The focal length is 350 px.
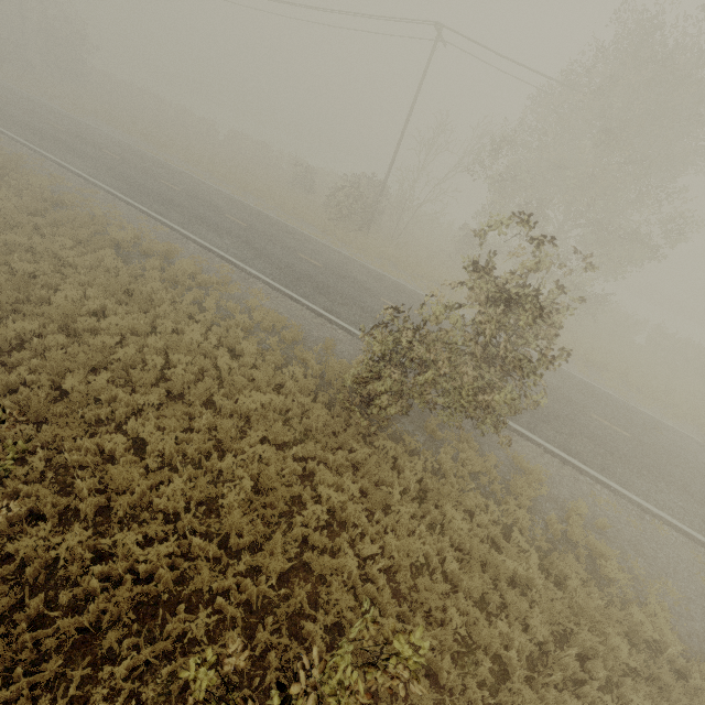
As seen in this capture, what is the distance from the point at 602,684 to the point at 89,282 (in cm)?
1603

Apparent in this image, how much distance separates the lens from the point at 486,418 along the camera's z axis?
955 centimetres

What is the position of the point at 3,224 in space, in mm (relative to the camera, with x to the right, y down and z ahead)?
(-11869, -4369, 12000)

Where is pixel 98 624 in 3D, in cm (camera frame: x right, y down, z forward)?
(-371, 397, 516)

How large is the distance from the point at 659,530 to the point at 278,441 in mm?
11253

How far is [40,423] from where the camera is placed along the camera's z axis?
23.8 feet

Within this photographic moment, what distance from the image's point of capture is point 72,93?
108ft

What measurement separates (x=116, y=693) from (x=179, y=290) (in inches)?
404

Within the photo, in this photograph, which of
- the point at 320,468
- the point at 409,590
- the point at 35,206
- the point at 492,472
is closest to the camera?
the point at 409,590

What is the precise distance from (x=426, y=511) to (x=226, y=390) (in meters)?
5.87

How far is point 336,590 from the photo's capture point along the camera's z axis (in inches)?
246

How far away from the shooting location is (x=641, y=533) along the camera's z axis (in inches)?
392

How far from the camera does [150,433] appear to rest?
7.61 metres

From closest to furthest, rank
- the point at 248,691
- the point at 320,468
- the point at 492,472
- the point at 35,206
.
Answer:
the point at 248,691 → the point at 320,468 → the point at 492,472 → the point at 35,206

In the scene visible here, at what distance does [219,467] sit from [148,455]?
1.45 meters

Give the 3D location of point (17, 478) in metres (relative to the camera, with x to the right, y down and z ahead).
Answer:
(-5.92, 2.23, 6.22)

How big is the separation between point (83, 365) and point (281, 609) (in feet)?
23.3

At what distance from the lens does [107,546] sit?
568cm

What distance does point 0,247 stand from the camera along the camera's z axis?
11.2 m

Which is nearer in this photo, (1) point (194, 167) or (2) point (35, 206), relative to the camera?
(2) point (35, 206)

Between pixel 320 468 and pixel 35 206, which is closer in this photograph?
pixel 320 468

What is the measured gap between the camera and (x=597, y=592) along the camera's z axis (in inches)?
309
